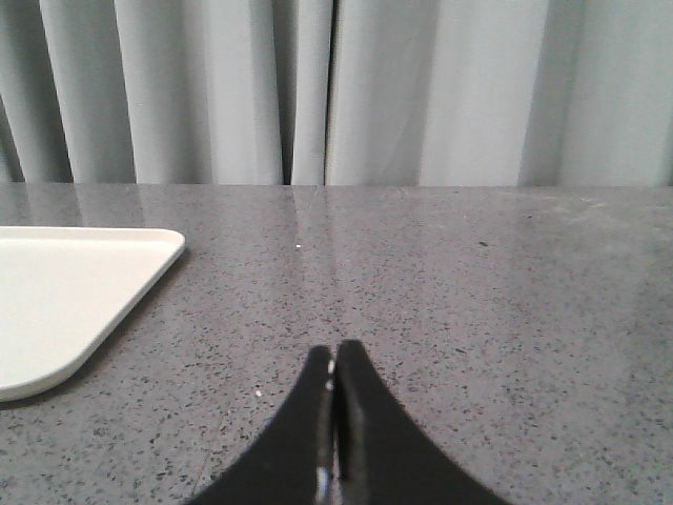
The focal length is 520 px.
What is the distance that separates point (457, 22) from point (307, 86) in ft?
0.610

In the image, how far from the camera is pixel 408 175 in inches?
26.32

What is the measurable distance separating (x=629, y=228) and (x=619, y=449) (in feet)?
1.031

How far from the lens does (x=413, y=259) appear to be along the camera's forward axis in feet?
1.397

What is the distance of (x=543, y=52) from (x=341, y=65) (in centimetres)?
22.0

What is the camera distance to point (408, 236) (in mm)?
475

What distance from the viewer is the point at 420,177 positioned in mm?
674

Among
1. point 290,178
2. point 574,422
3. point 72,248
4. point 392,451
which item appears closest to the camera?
point 392,451

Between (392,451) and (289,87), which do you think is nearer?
(392,451)

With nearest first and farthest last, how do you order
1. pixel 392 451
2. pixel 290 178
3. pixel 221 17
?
pixel 392 451, pixel 221 17, pixel 290 178

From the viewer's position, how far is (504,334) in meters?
0.317

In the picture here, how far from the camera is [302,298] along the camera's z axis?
36.2 centimetres

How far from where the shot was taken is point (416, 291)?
1.217 feet

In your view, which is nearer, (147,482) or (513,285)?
(147,482)

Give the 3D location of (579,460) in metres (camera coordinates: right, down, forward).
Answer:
(0.105, 0.094, 0.223)

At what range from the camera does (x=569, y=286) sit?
375mm

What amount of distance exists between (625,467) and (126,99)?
0.607 metres

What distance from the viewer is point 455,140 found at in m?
0.640

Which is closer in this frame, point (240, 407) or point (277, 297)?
point (240, 407)

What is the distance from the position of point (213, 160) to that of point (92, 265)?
0.905 ft

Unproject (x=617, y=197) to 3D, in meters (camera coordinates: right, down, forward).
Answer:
(0.315, -0.048, 0.578)

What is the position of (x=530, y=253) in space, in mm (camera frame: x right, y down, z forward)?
(165, 11, 435)

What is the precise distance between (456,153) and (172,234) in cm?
36.7
